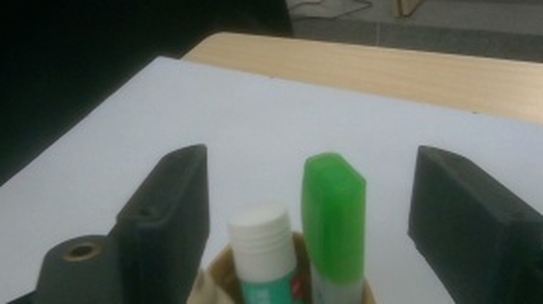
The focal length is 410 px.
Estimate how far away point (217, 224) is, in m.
0.302
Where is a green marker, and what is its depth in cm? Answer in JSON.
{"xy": [333, 245], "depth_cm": 13.6}
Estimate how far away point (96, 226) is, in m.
0.340
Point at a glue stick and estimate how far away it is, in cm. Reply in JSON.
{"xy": [269, 282], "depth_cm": 16.1}
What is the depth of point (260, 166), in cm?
33.3
